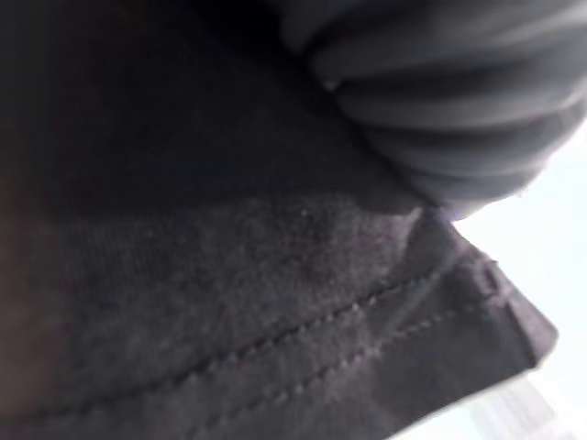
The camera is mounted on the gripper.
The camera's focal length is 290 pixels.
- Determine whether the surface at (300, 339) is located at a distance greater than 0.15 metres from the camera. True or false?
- False.
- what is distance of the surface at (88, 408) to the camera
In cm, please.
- The depth is 6.4 centimetres.
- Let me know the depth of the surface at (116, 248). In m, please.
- 0.075 metres or so.
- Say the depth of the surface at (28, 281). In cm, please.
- It's roughly 6.8 centimetres from the lens.
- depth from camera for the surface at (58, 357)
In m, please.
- Somewhere near 0.065 metres.
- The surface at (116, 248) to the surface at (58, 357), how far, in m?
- The distance is about 0.027 metres.
